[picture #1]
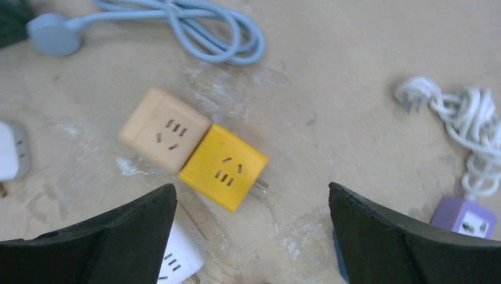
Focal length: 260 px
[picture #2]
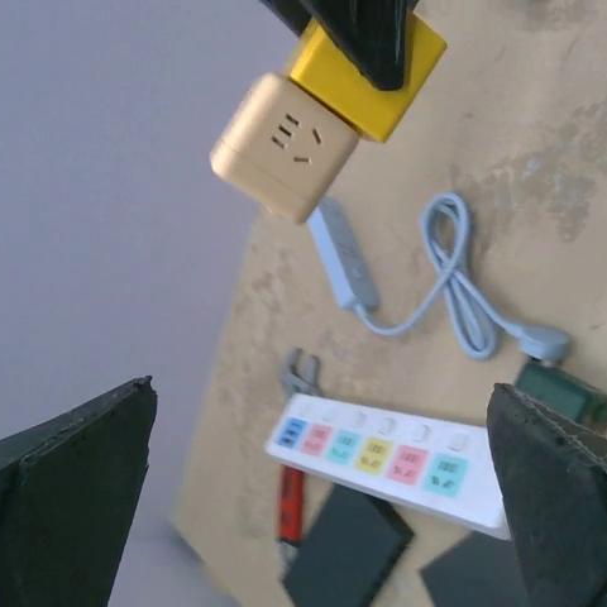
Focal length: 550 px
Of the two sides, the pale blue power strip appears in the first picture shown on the left.
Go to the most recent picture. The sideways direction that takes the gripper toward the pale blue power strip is right.
